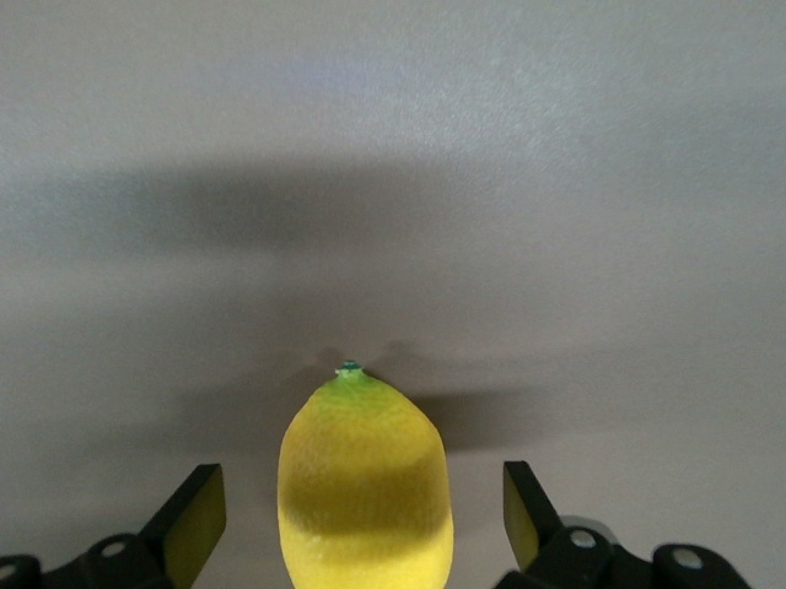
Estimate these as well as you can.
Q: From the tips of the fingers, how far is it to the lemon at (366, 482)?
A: The fingertips are 0.023 m from the lemon at (366, 482).
